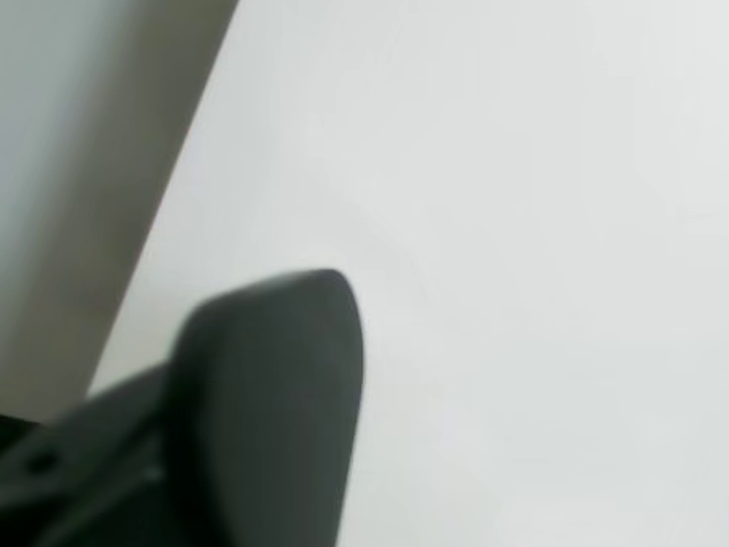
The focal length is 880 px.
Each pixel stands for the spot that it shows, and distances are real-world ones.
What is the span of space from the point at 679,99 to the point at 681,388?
0.100 metres

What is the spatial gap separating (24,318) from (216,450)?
53.2cm

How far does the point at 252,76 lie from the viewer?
394 mm

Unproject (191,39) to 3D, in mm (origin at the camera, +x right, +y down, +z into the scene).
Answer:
(-97, -141, 613)

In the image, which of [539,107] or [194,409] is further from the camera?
[539,107]

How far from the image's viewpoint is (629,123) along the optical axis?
0.968 feet

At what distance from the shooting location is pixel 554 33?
0.324 m

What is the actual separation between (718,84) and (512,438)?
5.37 inches

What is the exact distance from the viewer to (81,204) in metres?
0.594

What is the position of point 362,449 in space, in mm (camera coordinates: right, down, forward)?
(0, 60, 309)

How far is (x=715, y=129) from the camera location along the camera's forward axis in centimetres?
27.7

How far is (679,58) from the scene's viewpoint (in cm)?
29.3

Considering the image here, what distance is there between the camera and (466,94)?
335mm

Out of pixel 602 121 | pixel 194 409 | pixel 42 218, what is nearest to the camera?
pixel 194 409

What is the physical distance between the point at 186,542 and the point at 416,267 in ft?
0.788

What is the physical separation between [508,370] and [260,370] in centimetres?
20.5

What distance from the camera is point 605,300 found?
278mm

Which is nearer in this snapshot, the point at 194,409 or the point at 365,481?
the point at 194,409

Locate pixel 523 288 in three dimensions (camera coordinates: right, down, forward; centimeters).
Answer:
(5.3, 0.4, 29.6)

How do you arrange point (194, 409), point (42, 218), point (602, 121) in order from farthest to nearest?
point (42, 218), point (602, 121), point (194, 409)

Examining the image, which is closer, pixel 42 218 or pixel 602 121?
pixel 602 121

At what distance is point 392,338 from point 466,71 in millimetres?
103

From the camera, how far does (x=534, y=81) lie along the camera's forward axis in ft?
1.054
